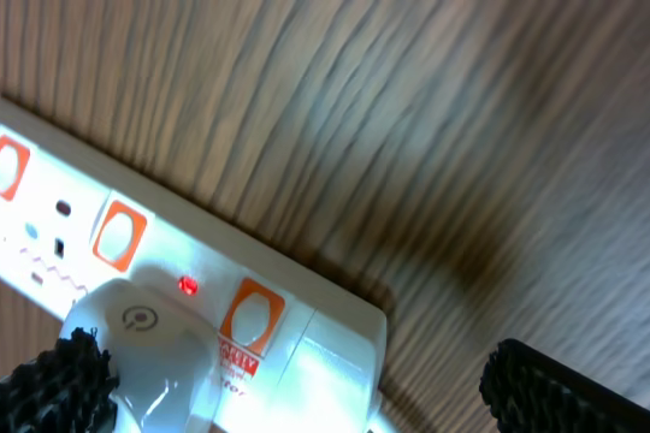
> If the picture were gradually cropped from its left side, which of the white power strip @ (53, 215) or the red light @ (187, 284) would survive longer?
the red light
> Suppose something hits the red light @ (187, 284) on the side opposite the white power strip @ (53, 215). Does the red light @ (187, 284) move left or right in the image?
left
